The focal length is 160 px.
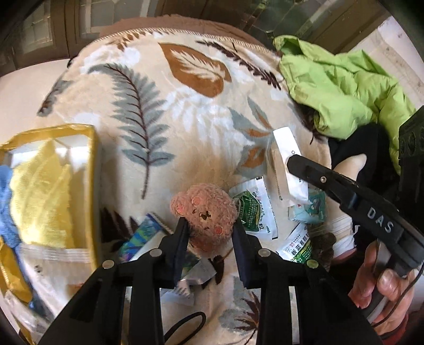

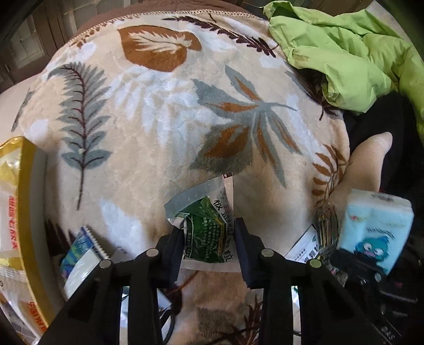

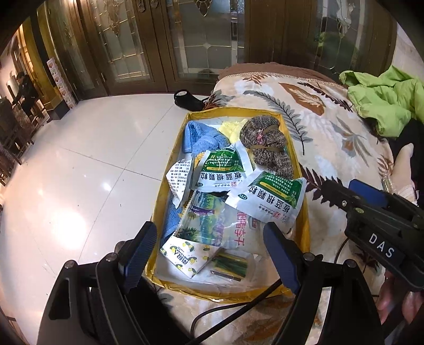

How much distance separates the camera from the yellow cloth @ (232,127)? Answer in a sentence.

I'd say 25.6 cm.

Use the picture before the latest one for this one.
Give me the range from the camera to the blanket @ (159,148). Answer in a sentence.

That's 13.4 cm.

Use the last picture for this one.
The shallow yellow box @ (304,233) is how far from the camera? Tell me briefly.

About 16.3 cm from the camera.

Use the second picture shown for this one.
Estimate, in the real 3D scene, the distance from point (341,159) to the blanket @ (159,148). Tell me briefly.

Looks like 26.2 cm.

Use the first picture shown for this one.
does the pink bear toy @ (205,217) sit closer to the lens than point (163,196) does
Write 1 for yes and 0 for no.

1

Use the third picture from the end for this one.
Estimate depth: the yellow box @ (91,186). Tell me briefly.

Close to 11.0 cm.

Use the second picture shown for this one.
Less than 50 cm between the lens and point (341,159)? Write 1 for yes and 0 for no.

1

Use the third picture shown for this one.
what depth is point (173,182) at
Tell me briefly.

Roughly 19.2 cm from the viewpoint.

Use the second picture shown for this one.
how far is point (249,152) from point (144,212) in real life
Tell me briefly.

Close to 11.4 cm.

